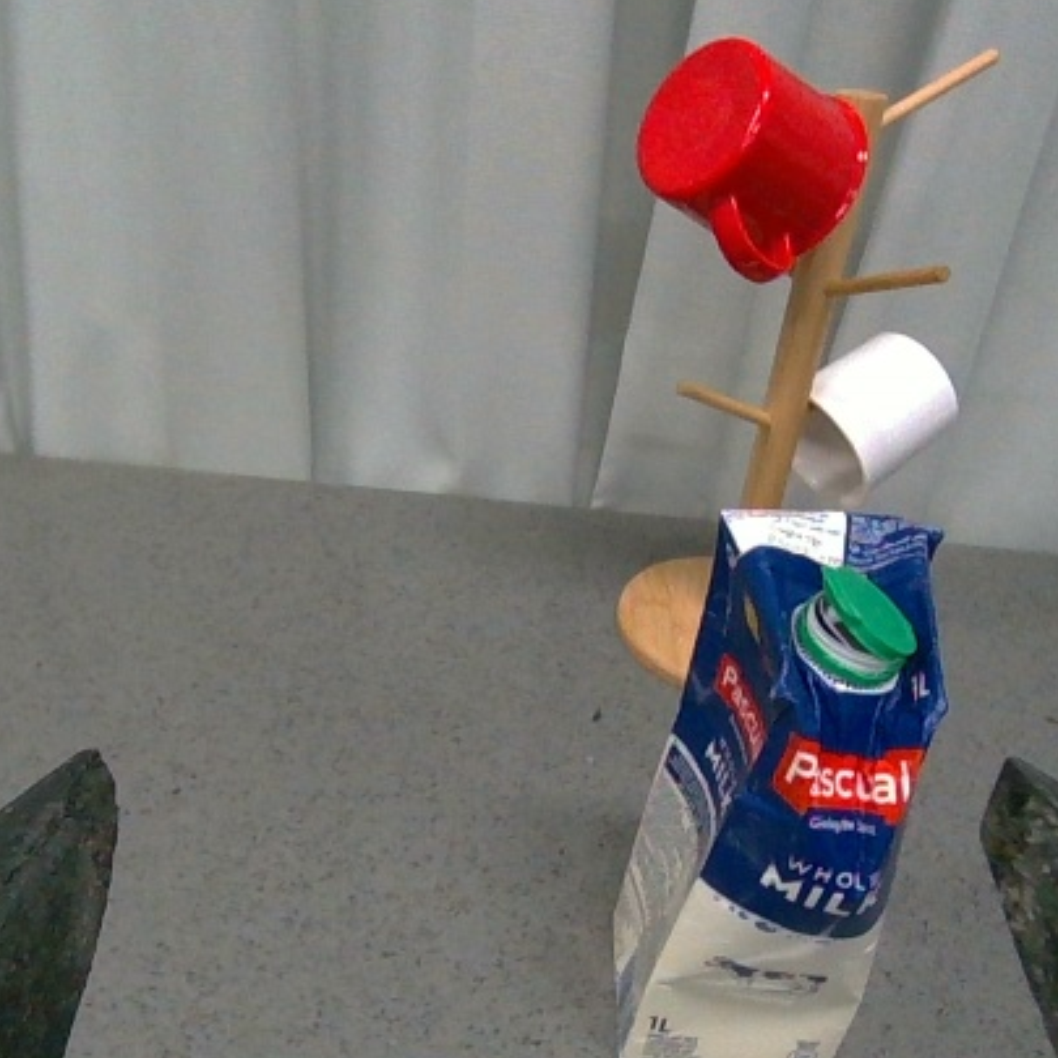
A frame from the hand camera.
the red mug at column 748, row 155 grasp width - 92mm
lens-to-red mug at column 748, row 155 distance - 396mm
